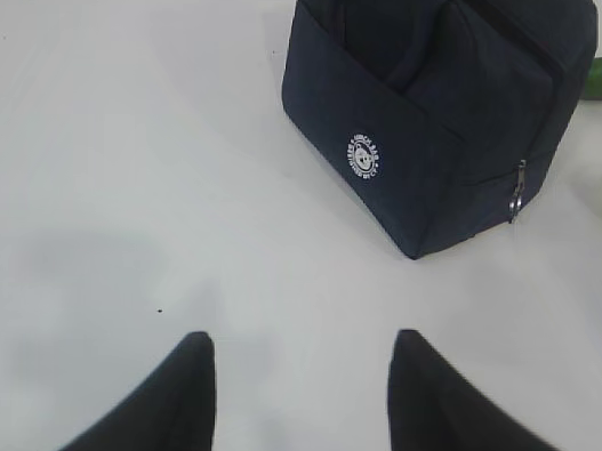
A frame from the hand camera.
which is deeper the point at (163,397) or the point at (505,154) Looks like the point at (505,154).
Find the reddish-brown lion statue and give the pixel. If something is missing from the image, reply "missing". missing
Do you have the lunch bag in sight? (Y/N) Y.
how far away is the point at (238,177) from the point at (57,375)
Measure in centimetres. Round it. Approximately 21 centimetres.
